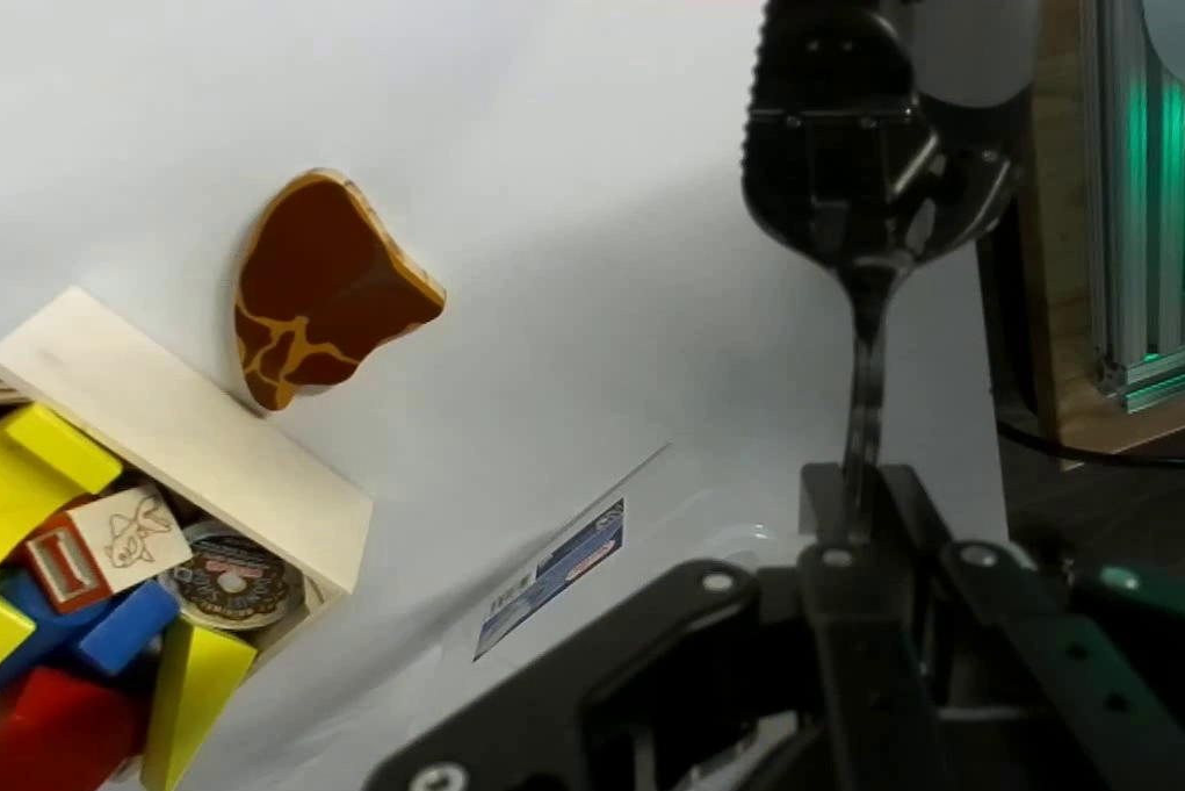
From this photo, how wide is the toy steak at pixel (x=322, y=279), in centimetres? 6.8 cm
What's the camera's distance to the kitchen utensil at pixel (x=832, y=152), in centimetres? 14.9 cm
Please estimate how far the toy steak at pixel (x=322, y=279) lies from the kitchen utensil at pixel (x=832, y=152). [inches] 8.8 in
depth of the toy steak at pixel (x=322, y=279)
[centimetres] 30.5 cm
